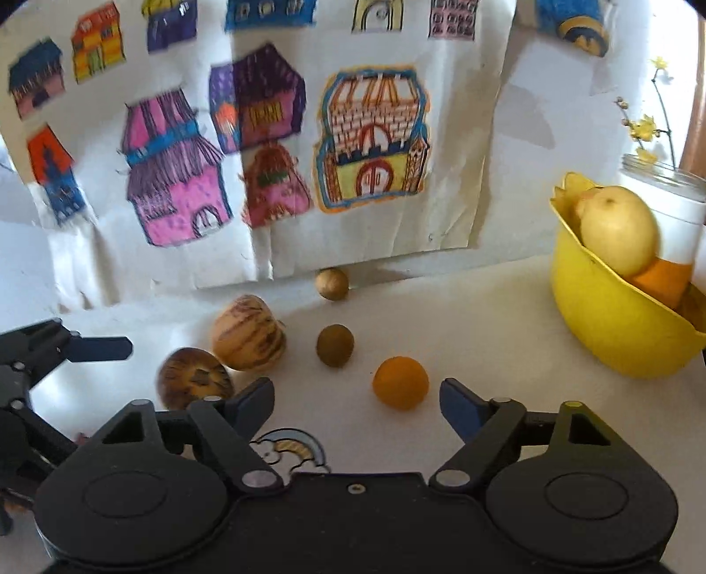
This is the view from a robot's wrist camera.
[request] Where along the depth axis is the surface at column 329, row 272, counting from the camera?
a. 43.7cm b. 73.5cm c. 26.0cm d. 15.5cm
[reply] c
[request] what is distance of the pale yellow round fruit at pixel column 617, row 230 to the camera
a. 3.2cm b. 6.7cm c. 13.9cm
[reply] c
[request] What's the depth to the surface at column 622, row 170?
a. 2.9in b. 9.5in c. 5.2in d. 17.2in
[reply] b
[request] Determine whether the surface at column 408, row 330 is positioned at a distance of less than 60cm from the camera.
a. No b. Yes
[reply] b
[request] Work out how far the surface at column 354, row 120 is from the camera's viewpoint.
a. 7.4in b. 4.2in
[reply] a
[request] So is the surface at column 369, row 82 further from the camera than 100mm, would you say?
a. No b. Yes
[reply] b
